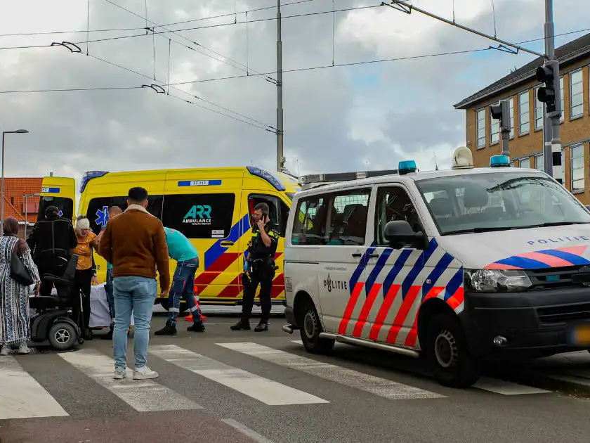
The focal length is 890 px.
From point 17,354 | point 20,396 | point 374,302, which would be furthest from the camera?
point 17,354

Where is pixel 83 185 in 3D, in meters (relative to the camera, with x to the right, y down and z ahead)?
(-4.32, -0.74, 18.06)

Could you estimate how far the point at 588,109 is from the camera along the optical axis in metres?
41.0

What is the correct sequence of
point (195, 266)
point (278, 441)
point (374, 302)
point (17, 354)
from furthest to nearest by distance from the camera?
point (195, 266), point (17, 354), point (374, 302), point (278, 441)

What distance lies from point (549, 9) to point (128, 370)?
13335mm

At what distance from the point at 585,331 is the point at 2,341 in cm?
654

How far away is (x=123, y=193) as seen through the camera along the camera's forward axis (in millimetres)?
17528

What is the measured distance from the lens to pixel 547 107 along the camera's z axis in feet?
45.2

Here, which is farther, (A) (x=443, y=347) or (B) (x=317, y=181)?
(B) (x=317, y=181)

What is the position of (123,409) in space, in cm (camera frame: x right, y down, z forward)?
(-128, 141, 665)

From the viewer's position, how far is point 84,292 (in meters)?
11.8

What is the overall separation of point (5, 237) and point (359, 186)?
437 cm

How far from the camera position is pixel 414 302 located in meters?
8.07

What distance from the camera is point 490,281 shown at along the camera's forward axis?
7.16 meters

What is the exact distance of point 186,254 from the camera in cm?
1296

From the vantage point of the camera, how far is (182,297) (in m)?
13.5

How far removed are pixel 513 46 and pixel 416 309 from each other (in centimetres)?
1606

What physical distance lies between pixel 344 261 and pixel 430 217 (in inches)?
58.7

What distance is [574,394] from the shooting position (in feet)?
24.0

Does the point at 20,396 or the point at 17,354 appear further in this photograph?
the point at 17,354

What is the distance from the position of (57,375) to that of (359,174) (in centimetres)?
596

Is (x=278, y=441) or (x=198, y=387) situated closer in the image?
(x=278, y=441)

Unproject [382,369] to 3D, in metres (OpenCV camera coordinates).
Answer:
(0.86, 1.47, 8.92)
